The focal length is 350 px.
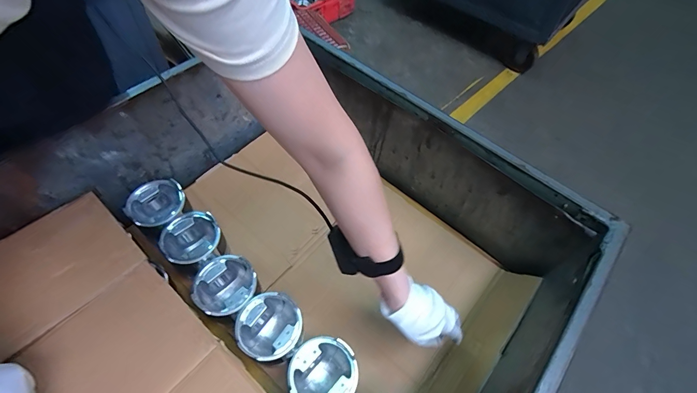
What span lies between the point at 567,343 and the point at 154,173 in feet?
2.496

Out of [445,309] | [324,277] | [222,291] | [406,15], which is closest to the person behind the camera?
[445,309]

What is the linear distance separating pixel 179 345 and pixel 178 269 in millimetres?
188

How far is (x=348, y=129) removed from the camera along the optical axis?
1.149 ft

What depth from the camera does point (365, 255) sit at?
43.1cm

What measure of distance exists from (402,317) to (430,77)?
1.702 m

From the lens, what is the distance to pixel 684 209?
1421 mm

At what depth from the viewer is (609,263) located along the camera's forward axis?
1.581 ft

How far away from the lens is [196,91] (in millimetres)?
677

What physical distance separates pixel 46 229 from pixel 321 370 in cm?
48.9

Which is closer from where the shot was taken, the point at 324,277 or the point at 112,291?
the point at 112,291

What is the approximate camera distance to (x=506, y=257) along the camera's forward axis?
2.261ft

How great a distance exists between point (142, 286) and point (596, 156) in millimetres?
1952

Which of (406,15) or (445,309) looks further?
(406,15)

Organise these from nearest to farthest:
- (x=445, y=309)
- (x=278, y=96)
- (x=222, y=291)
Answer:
(x=278, y=96) < (x=445, y=309) < (x=222, y=291)

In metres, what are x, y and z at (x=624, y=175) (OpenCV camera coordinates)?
(1.318, -0.100, 1.667)

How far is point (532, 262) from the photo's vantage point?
650 mm

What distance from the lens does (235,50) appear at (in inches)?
9.10

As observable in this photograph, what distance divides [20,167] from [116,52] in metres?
0.221

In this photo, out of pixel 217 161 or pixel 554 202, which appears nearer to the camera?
pixel 554 202

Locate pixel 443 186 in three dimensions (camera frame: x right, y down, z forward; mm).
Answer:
(191, -20, 705)

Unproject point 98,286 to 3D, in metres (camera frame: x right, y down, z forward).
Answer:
(-0.378, 0.137, 0.529)

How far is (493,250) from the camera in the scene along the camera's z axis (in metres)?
0.704
